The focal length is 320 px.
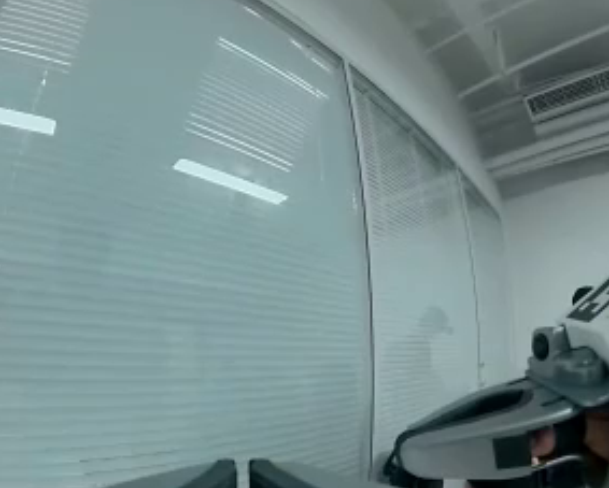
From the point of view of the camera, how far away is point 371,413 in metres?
0.86

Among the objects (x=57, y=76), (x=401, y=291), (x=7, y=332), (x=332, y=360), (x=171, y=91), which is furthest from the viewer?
(x=401, y=291)

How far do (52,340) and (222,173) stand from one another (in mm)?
473

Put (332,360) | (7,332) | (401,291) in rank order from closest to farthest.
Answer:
(7,332) < (332,360) < (401,291)

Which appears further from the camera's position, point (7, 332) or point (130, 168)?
point (130, 168)

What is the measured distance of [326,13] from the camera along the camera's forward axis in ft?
4.32

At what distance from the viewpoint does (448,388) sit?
1.27m

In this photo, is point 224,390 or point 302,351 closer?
point 224,390

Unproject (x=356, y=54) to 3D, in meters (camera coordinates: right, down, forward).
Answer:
(0.244, -0.827, 1.383)

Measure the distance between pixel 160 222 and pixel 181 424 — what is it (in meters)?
0.37

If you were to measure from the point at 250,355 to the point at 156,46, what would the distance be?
2.368ft

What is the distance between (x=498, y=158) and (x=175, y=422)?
9.695 feet

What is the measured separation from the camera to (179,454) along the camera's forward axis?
0.46 meters

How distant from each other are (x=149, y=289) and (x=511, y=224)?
299.9cm

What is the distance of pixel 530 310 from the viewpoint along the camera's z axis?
7.830 ft

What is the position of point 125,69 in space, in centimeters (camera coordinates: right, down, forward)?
(-34.5, -37.4, 57.9)

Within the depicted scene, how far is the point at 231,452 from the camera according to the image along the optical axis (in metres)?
0.53

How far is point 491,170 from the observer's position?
261.7 cm

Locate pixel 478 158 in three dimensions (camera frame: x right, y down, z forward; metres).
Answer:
(1.374, -0.699, 2.521)

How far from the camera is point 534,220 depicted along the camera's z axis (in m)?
2.57

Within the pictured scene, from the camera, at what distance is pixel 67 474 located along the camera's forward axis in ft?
1.04

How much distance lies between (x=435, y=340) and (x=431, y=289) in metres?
0.21

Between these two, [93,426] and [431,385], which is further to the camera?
[431,385]
